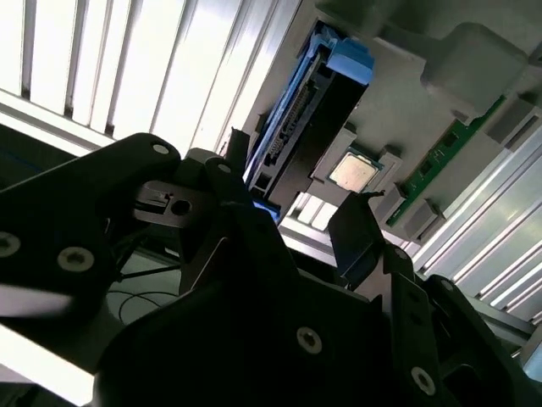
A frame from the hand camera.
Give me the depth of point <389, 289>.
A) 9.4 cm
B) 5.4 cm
A
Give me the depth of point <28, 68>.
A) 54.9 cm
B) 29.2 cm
B
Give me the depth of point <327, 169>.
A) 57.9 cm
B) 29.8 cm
B
